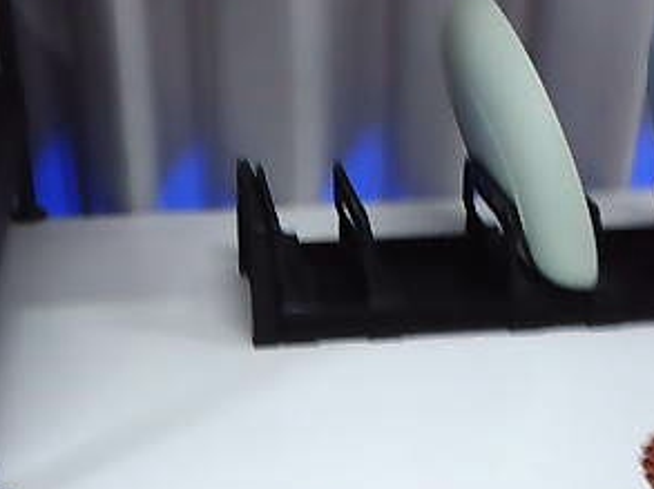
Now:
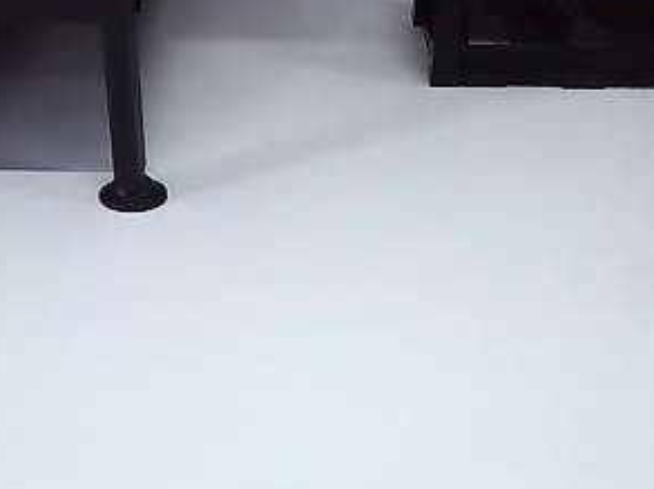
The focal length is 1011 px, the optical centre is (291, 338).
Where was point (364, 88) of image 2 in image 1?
[194, 354]
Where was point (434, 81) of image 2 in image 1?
[256, 341]
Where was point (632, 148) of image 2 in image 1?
[427, 407]
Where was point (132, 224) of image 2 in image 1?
out of view
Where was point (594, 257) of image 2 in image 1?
out of view
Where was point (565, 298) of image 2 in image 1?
out of view
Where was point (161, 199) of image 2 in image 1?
out of view
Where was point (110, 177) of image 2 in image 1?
out of view
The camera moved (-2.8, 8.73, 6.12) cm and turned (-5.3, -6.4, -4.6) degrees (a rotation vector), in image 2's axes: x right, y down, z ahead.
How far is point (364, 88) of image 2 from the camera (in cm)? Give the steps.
Match in image 1: (194, 354)
Lens distortion: small
With the camera's turn undone = (194, 354) rotated by (5.3, 6.4, 4.6) degrees = (310, 257)
Disparity in y = 257 - 88 = 169 px
Pixels from centre = 257 - 338 = -81 px
Depth = (focal length × move down - pixels from centre × move ahead) / disparity = (1011 × 8.73 - (-81) × 6.12) / 169 = (8826.03 - (-495.72)) / 169 = 9321.75 / 169 = 55.2 cm
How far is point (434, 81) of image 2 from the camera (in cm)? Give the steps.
Match in image 1: (256, 341)
Lens distortion: small
With the camera's turn undone = (256, 341) rotated by (5.3, 6.4, 4.6) degrees = (373, 249)
Disparity in y = 249 - 81 = 168 px
Pixels from centre = 249 - 338 = -89 px
Depth = (focal length × move down - pixels from centre × move ahead) / disparity = (1011 × 8.73 - (-89) × 6.12) / 168 = (8826.03 - (-544.68)) / 168 = 9370.71 / 168 = 55.8 cm
